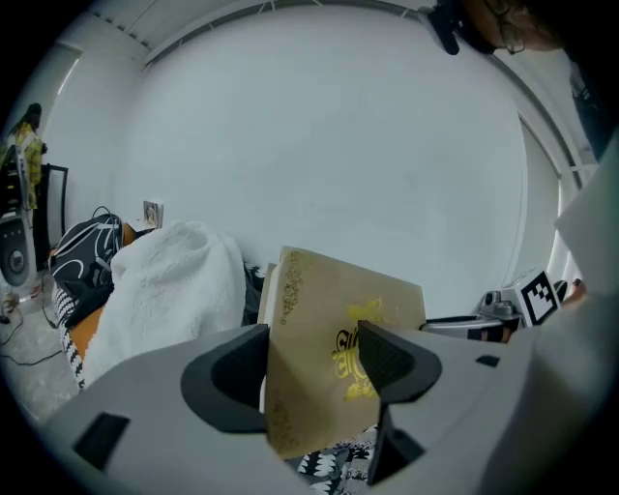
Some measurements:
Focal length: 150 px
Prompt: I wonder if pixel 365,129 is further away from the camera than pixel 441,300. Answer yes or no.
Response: No

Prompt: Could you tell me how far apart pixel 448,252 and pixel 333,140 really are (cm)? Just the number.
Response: 63.8

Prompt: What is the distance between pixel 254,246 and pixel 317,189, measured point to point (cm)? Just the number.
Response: 33.1

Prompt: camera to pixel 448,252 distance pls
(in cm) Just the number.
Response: 47.1

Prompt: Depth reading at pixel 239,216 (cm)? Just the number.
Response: 55.6

